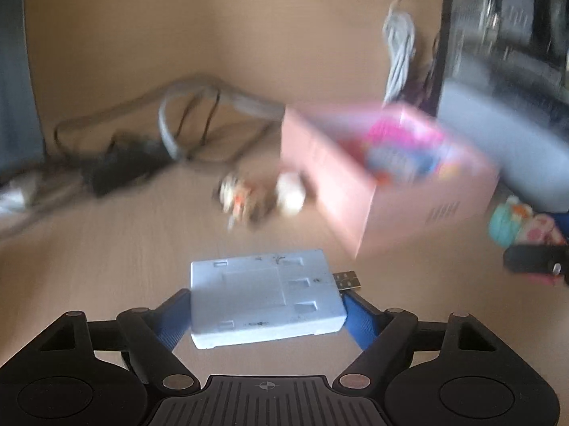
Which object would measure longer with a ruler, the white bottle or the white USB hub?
white USB hub

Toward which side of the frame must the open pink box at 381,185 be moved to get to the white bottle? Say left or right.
left

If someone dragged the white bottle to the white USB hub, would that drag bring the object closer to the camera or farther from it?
closer

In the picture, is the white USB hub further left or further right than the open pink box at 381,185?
left

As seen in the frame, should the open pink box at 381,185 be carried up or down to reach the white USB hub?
down

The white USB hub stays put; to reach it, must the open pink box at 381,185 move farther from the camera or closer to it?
closer

